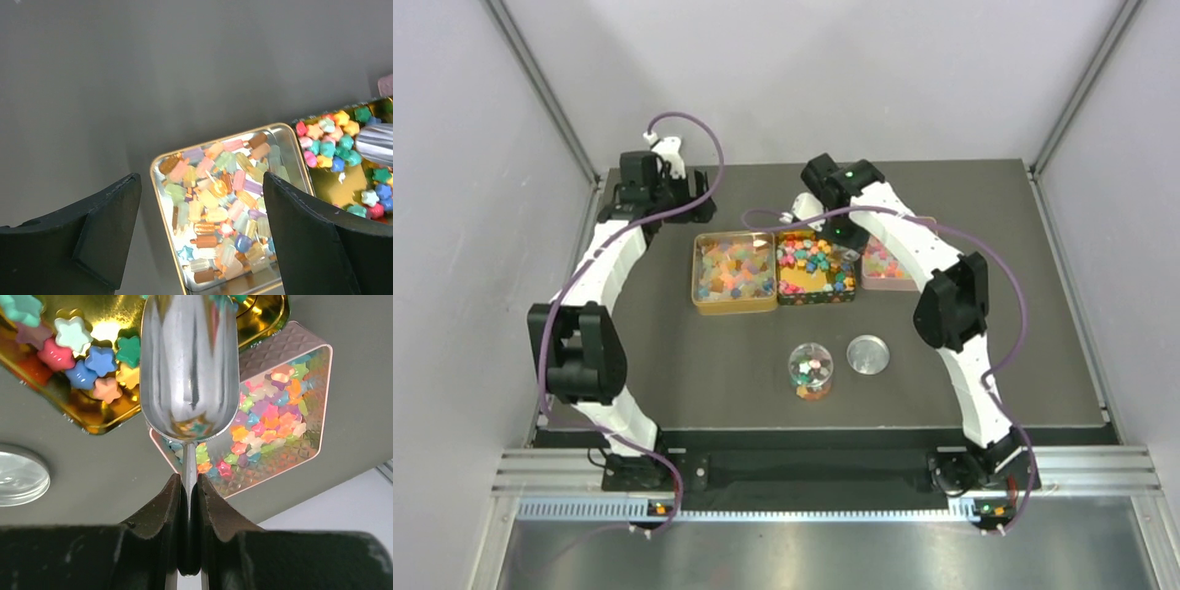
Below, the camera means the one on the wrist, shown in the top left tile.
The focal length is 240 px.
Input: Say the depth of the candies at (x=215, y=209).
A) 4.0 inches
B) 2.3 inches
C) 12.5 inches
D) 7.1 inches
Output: C
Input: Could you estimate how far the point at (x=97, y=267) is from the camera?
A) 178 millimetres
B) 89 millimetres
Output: B
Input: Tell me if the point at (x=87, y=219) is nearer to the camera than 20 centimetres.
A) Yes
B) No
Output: A
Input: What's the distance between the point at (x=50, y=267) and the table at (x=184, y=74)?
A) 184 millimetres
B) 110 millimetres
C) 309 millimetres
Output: C
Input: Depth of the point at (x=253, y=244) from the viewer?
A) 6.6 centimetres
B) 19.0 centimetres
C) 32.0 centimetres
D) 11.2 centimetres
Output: C
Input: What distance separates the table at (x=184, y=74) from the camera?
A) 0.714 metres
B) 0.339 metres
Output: B
